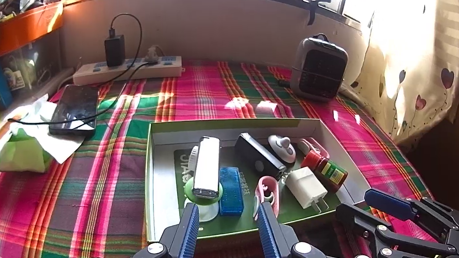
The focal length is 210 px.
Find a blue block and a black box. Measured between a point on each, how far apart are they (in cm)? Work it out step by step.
Blue block: pixel (231, 191), depth ≈ 19.8 cm
Black box: pixel (259, 156), depth ≈ 22.8 cm
Offset in the image plane ≈ 4.7 cm
Depth offset = 22.8 − 19.8 = 3.0 cm
Straight-line distance = √(offset in the image plane² + depth offset²) = √(4.7² + 3.0²) = 5.6 cm
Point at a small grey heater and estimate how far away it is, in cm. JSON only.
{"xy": [318, 74], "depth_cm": 37.6}
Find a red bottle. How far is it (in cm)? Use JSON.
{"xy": [326, 169], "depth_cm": 22.1}
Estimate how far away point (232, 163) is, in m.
0.247
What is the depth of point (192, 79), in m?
0.414
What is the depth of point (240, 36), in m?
0.487
